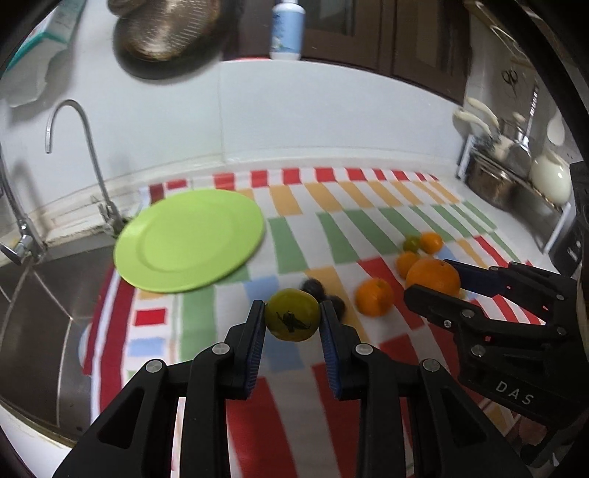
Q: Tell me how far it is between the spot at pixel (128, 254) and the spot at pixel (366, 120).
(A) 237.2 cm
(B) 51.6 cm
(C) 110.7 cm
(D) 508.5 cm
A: (B)
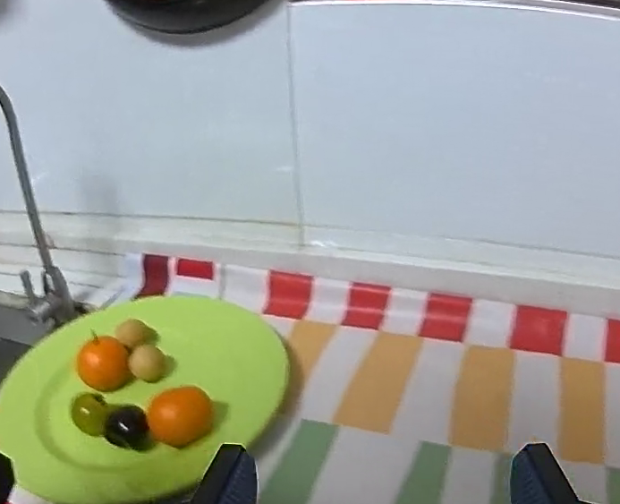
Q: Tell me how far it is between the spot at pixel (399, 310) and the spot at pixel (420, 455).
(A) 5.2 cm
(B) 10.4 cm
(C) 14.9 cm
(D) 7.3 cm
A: (C)
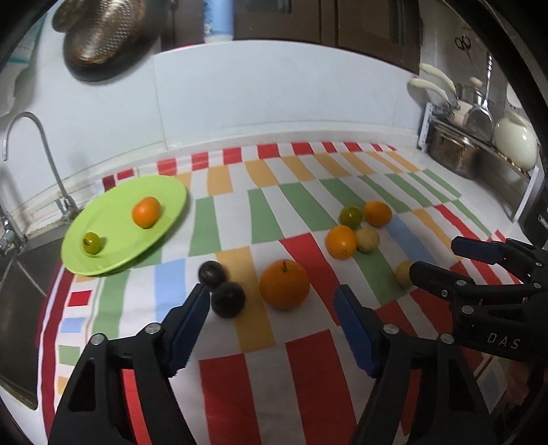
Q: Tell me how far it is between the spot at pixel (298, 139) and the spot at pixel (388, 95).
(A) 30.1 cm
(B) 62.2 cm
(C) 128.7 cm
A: (A)
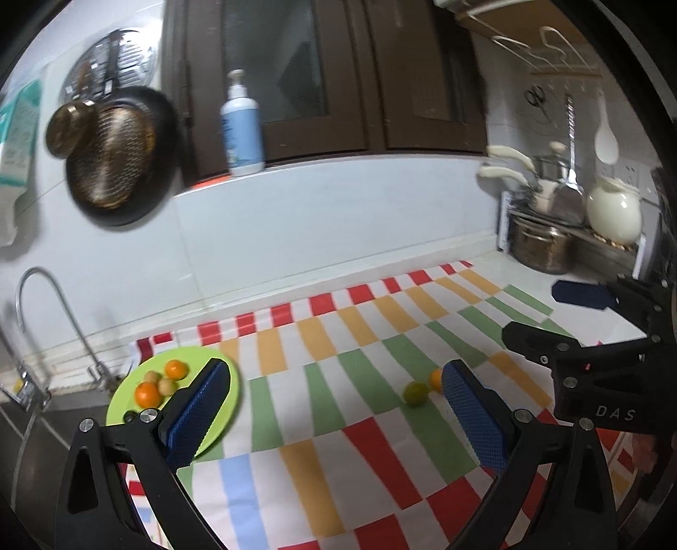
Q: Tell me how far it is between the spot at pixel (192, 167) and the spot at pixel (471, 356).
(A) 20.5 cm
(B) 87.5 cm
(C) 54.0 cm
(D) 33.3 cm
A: (C)
